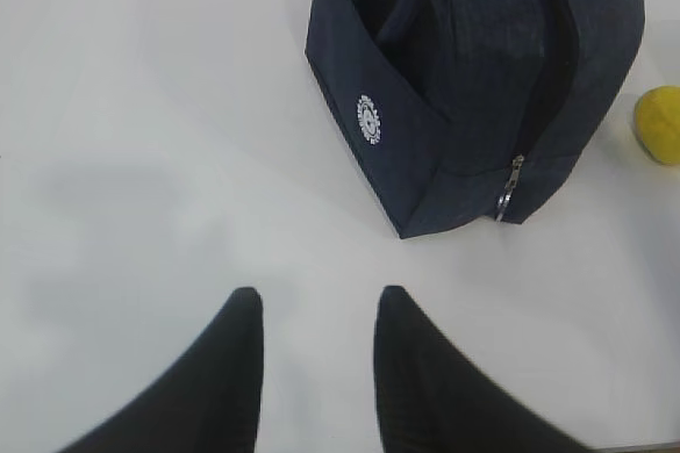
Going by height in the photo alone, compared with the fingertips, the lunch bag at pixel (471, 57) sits higher.
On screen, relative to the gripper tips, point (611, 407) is lower.
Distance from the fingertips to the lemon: 38.5 cm.
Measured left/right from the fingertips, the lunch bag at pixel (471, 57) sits 7.0 cm right.
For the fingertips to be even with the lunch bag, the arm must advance 16.1 cm.
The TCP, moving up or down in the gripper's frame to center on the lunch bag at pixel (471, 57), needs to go 3.4 cm up.
